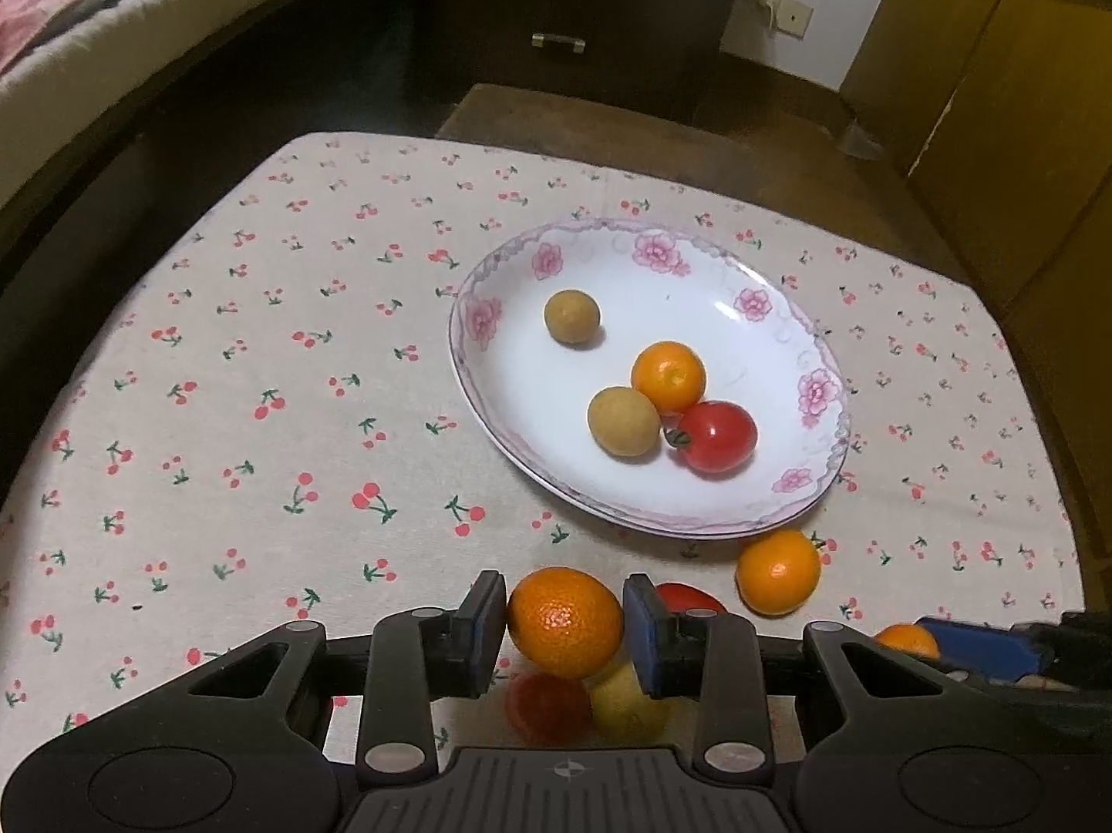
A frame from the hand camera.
<question>Placing a thin print of this photo face down on a lightbox and looking down through the paper, which side would the cherry-print cloth at column 263, row 447 appear on: right or left?</question>
<answer>right</answer>
<question>If this photo were flipped left to right, which half would the part of the cherry-print cloth at column 263, row 447 appear in, right or left?</question>
<answer>right</answer>
<question>If the red tomato at column 713, row 437 were picked up and set down right beside the orange at column 563, row 617, would it have moved mostly away from the camera or toward the camera?</question>
<answer>toward the camera</answer>
<question>If a horizontal line swept down the image from its top edge, which would it touch first, the orange at column 563, row 617 or the red tomato at column 713, row 437?</question>
<answer>the red tomato</answer>
